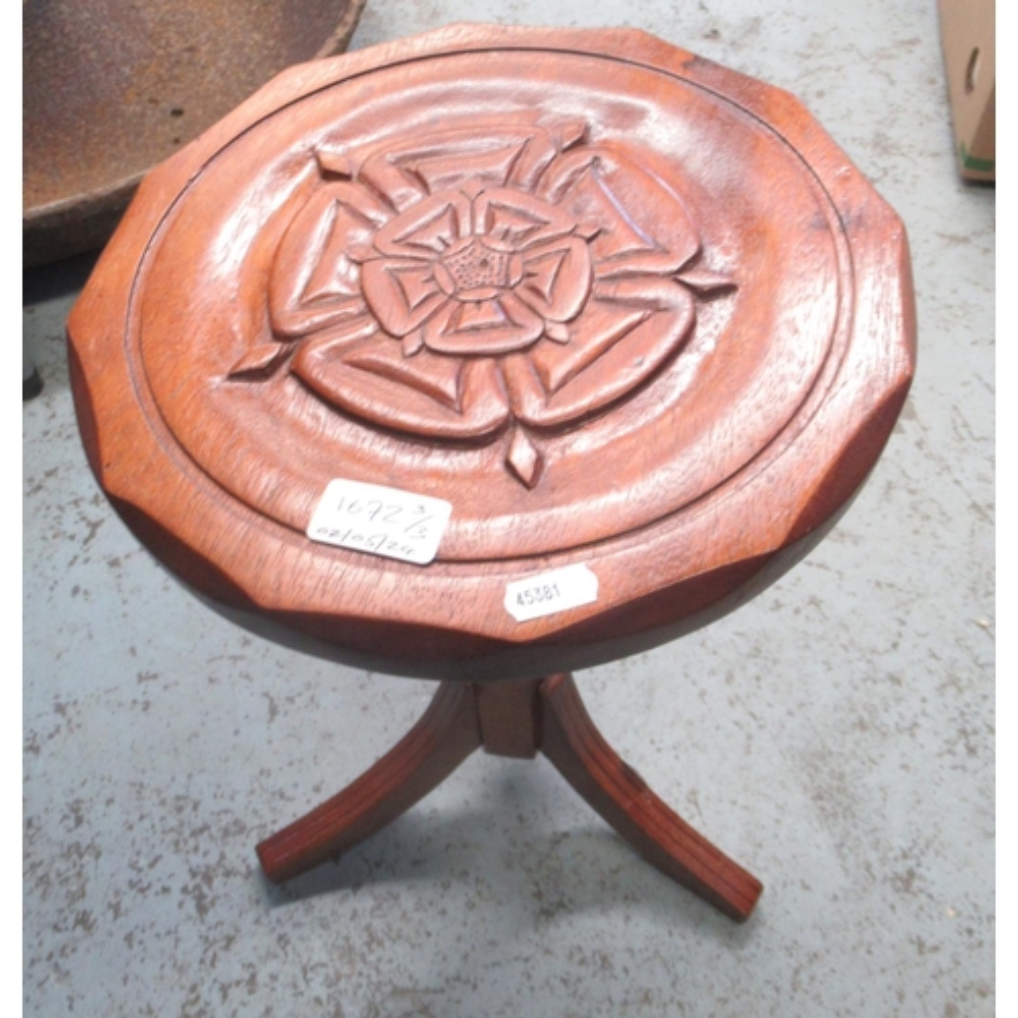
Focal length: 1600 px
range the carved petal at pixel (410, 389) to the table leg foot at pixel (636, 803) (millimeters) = 253
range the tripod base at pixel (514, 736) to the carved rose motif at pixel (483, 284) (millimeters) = 205
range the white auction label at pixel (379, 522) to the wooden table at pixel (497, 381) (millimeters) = 69
